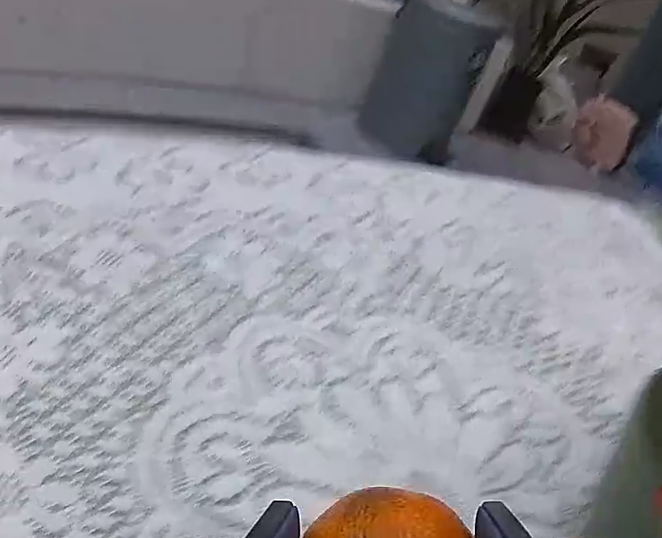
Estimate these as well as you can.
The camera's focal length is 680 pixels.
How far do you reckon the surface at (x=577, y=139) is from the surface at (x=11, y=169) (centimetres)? They're about 217.7 centimetres apart.
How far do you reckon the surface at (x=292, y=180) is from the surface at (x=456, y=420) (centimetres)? They're about 22.7 centimetres apart.
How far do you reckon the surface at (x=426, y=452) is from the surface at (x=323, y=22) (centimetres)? They're about 152.9 centimetres apart.
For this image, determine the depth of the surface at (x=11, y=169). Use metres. The surface at (x=11, y=169) sits about 0.392 metres away.
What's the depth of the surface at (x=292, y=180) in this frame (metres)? About 0.488 metres from the camera.
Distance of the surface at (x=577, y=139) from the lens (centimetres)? It's roughly 225.5 centimetres from the lens.
